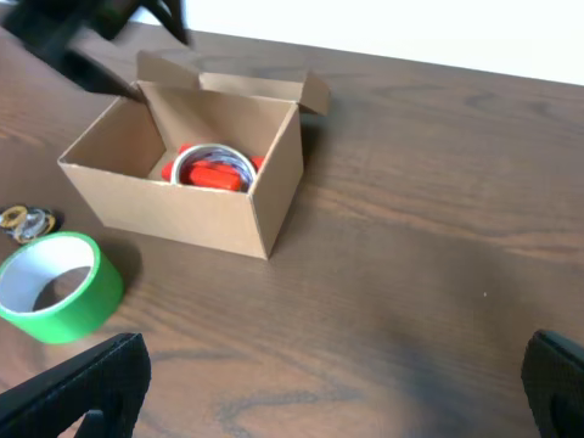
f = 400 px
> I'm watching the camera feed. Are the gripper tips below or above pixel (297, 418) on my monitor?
The gripper tips appear above pixel (297, 418) in the photo.
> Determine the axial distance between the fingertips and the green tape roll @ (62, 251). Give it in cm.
Roughly 25.4 cm ahead of the tips.
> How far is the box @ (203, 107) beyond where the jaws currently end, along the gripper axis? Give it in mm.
Roughly 369 mm.
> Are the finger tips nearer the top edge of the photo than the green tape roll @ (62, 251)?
No.
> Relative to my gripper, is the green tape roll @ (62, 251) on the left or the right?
It's left for the green tape roll @ (62, 251).
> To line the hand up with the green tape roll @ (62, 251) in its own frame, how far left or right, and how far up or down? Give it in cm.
It's 26.1 cm to the left and 11.4 cm down.
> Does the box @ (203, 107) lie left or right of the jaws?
I'd say left.
